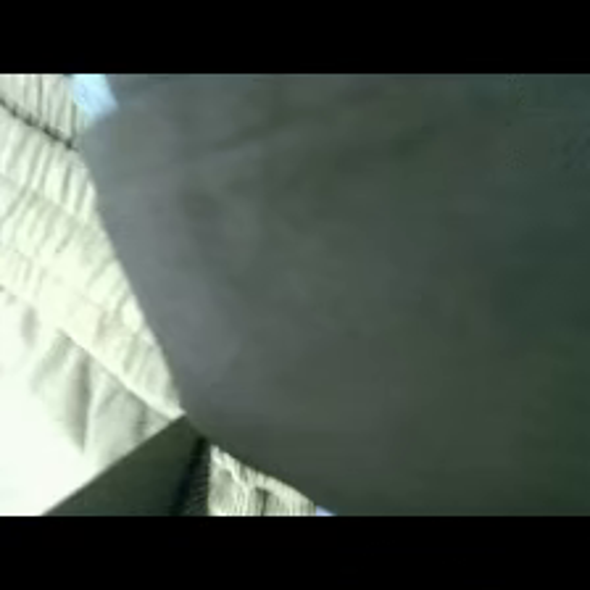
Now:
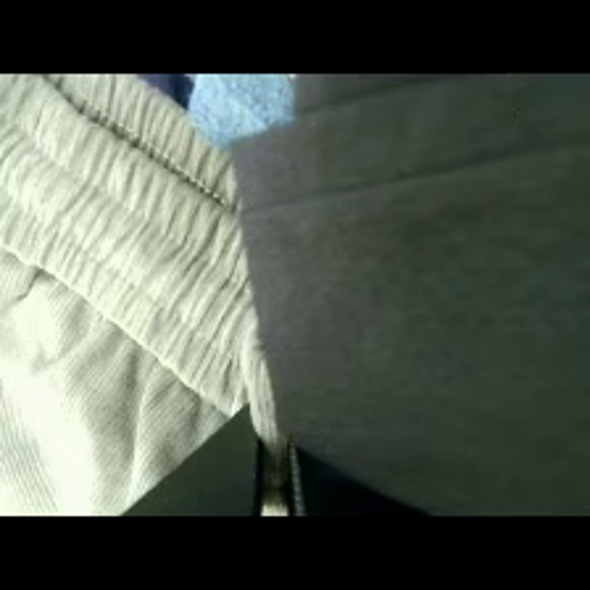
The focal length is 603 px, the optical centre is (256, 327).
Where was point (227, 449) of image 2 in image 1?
on the gripper
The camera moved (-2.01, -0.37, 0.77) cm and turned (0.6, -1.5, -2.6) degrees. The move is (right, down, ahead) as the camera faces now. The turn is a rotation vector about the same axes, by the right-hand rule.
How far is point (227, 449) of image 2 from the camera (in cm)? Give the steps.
Same point in image 1: it moves with the camera, so can't triangulate
Depth by eye ≈ 15.1 cm
